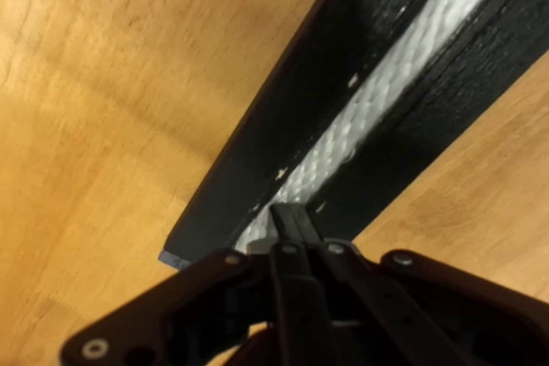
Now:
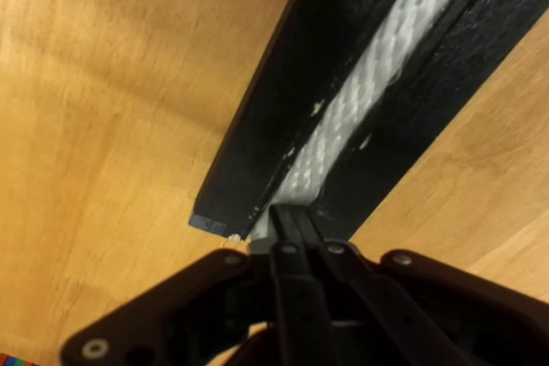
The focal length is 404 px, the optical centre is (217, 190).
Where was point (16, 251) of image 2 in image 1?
out of view
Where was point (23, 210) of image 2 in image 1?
[6, 223]
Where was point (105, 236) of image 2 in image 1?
[81, 257]
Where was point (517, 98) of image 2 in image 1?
[464, 180]
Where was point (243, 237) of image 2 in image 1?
hidden
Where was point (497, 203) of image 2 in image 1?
hidden
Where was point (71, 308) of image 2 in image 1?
[38, 322]
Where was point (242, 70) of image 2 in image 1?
[225, 124]
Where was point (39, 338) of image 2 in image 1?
[1, 348]
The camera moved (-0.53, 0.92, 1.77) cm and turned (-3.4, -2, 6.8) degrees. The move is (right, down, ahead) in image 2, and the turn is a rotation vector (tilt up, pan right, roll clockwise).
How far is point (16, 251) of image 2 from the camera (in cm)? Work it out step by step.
In image 1: out of view, so can't triangulate
Depth by eye ≈ 29.2 cm
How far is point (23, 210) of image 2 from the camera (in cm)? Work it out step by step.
In image 1: (6, 223)
Lens distortion: small
Corrected for the turn = (6, 223) rotated by (3.4, 2, -6.8) degrees = (28, 222)
Shift in y = 222 - 210 = 12 px
Pixels from centre = 222 - 190 = 32 px
Depth = (focal length * move down - pixels from centre * move ahead) / shift = (404 * 0.92 - 32 * 1.77) / 12 = (371.68 - 56.64) / 12 = 315.04 / 12 = 26.3 cm
